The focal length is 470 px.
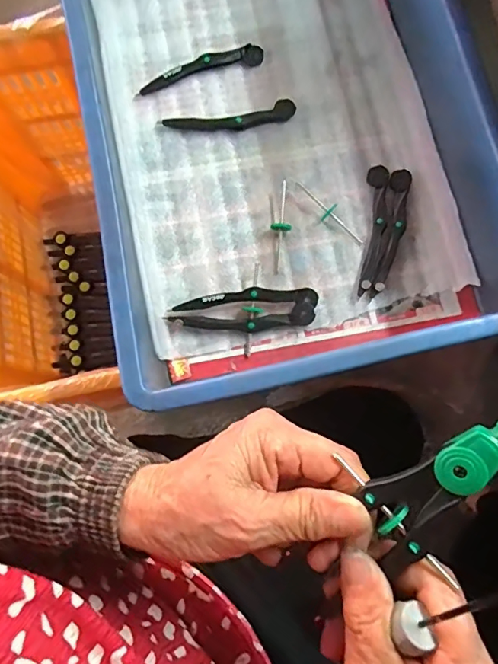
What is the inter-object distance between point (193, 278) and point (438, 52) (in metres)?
0.260

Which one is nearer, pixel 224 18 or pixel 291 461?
pixel 291 461

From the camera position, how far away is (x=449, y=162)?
1.257 feet

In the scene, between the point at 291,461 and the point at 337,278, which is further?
the point at 337,278

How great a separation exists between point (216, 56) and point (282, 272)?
0.671 feet

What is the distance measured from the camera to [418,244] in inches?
15.35

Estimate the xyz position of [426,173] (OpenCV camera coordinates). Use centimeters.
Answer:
(15.0, -13.4, 39.4)

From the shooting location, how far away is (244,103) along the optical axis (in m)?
0.409

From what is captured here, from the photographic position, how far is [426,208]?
392mm

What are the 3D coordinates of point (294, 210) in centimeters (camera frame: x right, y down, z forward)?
(3.8, -10.2, 39.1)

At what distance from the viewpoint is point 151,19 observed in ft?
1.394

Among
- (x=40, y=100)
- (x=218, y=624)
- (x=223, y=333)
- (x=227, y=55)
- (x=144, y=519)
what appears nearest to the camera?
(x=144, y=519)

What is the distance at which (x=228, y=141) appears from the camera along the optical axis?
399 mm

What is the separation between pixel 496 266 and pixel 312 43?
0.258 metres

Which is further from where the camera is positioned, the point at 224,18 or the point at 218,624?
the point at 224,18

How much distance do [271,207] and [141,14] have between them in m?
0.221

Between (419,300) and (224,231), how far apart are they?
16.9 centimetres

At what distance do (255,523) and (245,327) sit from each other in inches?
7.36

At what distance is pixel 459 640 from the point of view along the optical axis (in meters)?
0.189

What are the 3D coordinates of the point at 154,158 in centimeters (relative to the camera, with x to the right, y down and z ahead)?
(-8.0, -14.8, 39.9)

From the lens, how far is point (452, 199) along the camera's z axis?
15.20 inches

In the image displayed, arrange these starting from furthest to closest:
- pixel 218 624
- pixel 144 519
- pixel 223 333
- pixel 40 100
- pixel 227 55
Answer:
pixel 40 100
pixel 227 55
pixel 223 333
pixel 218 624
pixel 144 519

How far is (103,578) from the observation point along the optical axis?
0.899 feet
